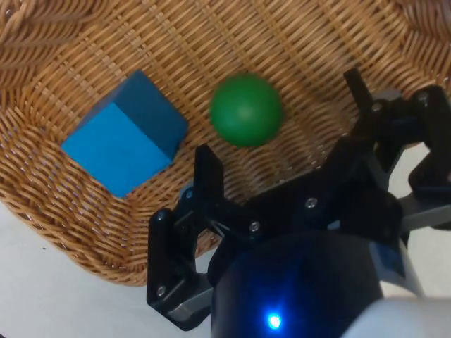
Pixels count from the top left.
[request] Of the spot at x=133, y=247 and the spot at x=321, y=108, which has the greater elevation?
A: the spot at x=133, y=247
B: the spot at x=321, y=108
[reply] A: the spot at x=133, y=247
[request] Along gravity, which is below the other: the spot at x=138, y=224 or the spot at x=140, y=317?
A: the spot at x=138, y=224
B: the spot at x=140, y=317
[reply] B: the spot at x=140, y=317
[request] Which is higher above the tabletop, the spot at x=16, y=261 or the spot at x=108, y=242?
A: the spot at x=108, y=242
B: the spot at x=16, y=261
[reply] A: the spot at x=108, y=242
